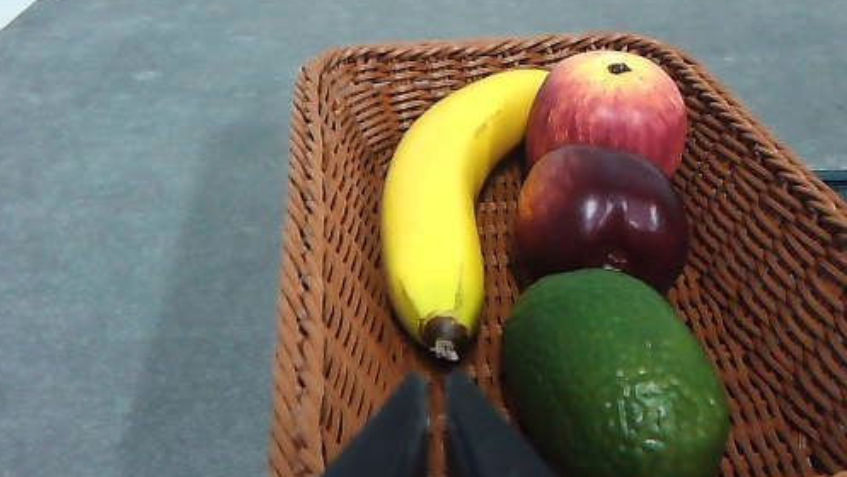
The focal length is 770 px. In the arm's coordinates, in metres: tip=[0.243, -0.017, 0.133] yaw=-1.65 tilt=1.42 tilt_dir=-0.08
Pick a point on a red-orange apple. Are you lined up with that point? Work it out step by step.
Red-orange apple: at (600, 97)
Where the gripper would land, going straight down: below the image
Gap right in the image ≈ 0.067 m
Gap up in the image ≈ 0.212 m
Image right, in the arm's axes = (cos(yaw), sin(yaw)) = (cos(-1.65), sin(-1.65)) = (-0.079, -0.997)
Image up, in the arm's axes = (-sin(yaw), cos(yaw)) = (0.997, -0.079)
Move = gap right × image right + gap up × image up = 0.067 × (-0.079, -0.997) + 0.212 × (0.997, -0.079) = (0.206, -0.084) m
New position = tip + move = (0.243, -0.017) + (0.206, -0.084) = (0.449, -0.101) m
Distance to move = √(0.206² + (-0.084)²) = 0.222 m
Lined up (within 0.02 m)? 0.222 ≥ 0.02, so no
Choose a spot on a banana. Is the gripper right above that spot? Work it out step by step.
Banana: at (445, 157)
Where the gripper would land, going straight down: below the image
Gap right in the image ≈ 0.002 m
Gap up in the image ≈ 0.206 m
Image right, in the arm's axes = (cos(yaw), sin(yaw)) = (cos(-1.65), sin(-1.65)) = (-0.079, -0.997)
Image up, in the arm's axes = (-sin(yaw), cos(yaw)) = (0.997, -0.079)
Move = gap right × image right + gap up × image up = 0.002 × (-0.079, -0.997) + 0.206 × (0.997, -0.079) = (0.205, -0.018) m
New position = tip + move = (0.243, -0.017) + (0.205, -0.018) = (0.448, -0.035) m
Distance to move = √(0.205² + (-0.018)²) = 0.206 m
Lined up (within 0.02 m)? 0.206 ≥ 0.02, so no
